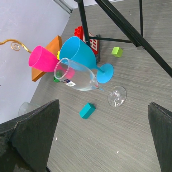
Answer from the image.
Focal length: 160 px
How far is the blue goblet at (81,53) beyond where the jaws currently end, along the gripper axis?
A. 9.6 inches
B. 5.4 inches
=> A
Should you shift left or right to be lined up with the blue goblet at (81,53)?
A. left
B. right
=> A
